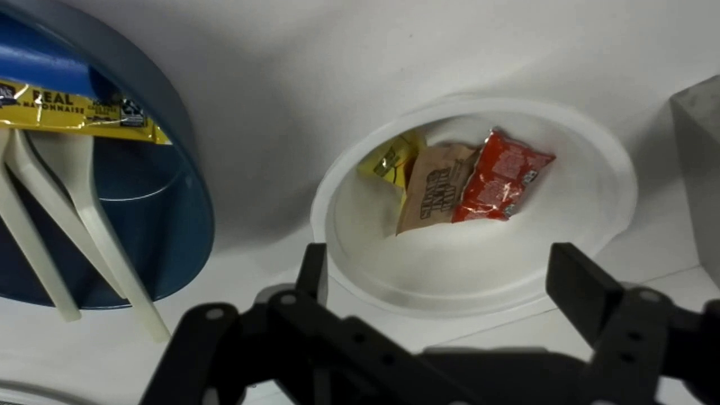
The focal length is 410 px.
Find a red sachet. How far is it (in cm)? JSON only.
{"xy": [508, 166], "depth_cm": 22.4}
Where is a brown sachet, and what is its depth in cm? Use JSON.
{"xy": [443, 166], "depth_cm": 22.8}
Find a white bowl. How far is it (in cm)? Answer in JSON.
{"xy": [448, 269], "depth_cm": 26.4}
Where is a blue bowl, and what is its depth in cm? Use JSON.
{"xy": [153, 194], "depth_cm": 24.8}
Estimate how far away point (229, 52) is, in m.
0.20
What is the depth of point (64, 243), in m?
0.23
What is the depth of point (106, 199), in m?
0.25
